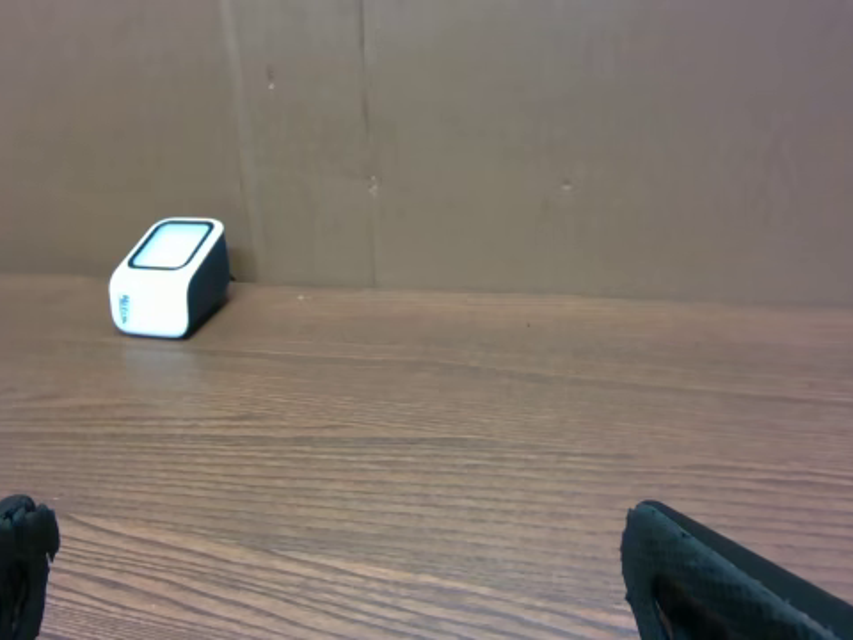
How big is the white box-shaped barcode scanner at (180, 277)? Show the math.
Physical span ~ 12.1 cm
Opposite edges: (111, 277), (230, 277)
Span in the image = 230 - 111 = 119 px
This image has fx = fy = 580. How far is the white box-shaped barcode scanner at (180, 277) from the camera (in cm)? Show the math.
Depth = focal length * physical span / span in the image = 580 * 12.1 / 119 = 59.0 cm
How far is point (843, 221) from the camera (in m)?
0.508
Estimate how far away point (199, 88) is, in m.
0.616
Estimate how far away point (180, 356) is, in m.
0.542
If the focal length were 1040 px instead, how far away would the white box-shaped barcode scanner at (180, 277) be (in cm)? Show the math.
Depth = focal length * physical span / span in the image = 1040 * 12.1 / 119 = 105.7 cm
